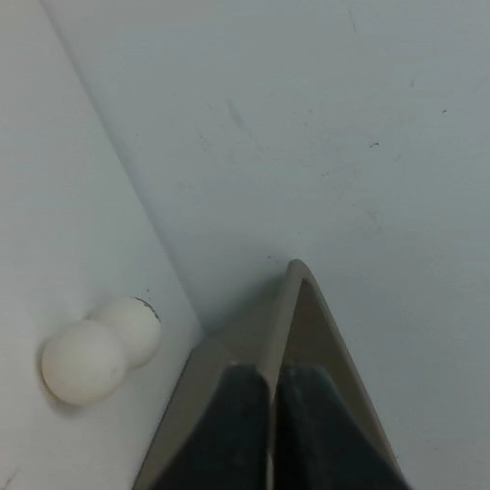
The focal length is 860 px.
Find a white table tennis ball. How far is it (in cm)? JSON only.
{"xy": [125, 315], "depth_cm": 45.2}
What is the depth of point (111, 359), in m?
0.412
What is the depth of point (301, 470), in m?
0.094
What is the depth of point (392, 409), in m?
0.639
